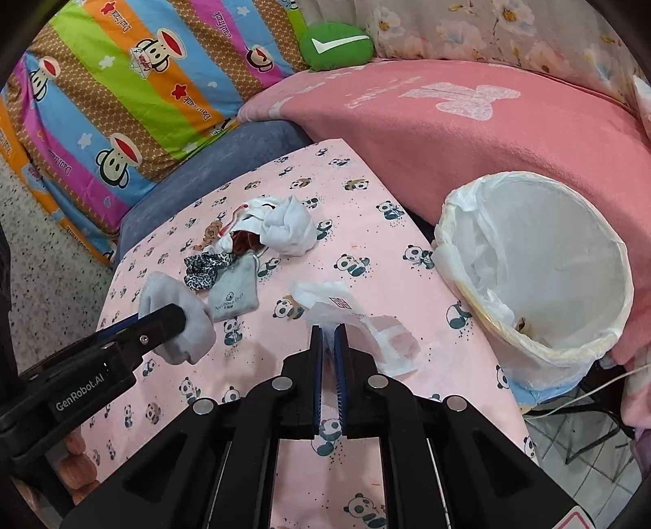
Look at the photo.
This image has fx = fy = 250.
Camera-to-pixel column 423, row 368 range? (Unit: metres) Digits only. 0.173
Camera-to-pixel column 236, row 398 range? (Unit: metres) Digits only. 0.206
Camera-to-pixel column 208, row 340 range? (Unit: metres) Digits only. 0.148
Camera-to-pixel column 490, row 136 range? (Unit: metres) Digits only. 0.271
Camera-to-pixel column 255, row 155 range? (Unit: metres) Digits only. 0.681
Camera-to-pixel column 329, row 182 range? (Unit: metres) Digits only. 0.361
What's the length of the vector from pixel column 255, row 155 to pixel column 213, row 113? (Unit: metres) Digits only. 0.413
